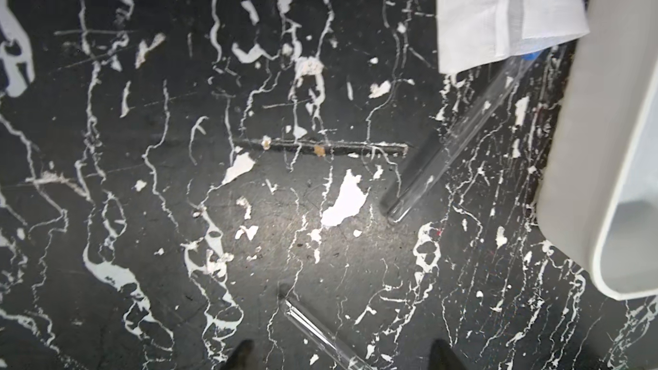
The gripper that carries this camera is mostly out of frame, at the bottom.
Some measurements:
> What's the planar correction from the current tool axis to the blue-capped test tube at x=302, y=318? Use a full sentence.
The alignment correction needed for the blue-capped test tube at x=302, y=318 in the gripper's frame is 3.2 cm to the left and 11.6 cm down.
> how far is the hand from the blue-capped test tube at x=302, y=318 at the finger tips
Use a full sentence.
The gap between the jaw tips and the blue-capped test tube at x=302, y=318 is about 16.5 cm.
